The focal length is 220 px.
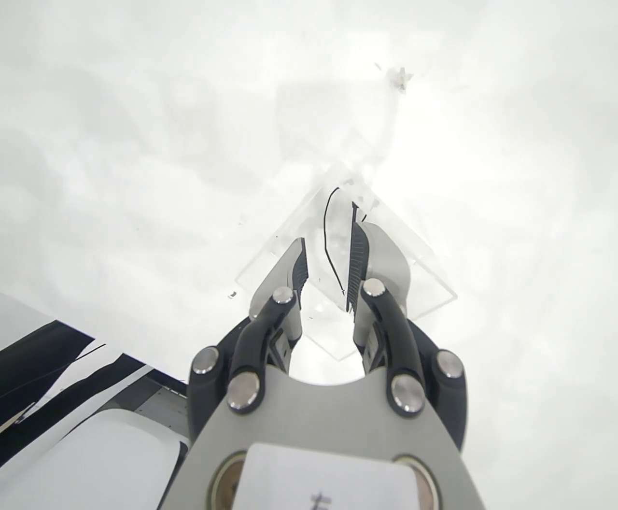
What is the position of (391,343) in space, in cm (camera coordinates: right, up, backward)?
(2.1, -3.4, -6.9)

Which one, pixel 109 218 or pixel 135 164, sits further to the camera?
pixel 109 218

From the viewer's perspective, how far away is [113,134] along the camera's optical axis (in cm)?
15.5

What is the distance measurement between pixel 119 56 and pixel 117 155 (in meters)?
0.066

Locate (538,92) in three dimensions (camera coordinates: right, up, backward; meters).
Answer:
(0.101, 0.070, -0.103)

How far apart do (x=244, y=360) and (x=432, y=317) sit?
155 mm

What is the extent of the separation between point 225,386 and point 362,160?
12.5 centimetres

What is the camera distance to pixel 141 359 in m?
0.289

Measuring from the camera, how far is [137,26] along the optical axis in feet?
0.403

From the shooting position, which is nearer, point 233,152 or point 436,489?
point 436,489

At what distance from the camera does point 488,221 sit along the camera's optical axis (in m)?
0.132

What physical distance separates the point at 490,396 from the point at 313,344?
0.167 m

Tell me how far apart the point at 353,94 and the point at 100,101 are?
6.76 inches

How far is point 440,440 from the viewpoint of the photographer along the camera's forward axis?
2.02 inches

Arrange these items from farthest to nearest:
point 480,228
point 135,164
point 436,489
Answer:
1. point 135,164
2. point 480,228
3. point 436,489

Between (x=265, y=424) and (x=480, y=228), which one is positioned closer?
(x=265, y=424)

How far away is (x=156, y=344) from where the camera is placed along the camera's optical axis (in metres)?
0.265

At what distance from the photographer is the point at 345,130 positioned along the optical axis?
126mm

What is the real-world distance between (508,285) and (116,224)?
1.042 ft

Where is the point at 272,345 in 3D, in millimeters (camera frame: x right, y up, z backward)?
(-19, -36, -72)

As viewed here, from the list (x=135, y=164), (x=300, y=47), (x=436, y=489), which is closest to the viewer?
(x=436, y=489)

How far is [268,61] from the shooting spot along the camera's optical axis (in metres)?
0.118

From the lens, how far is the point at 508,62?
0.100 metres
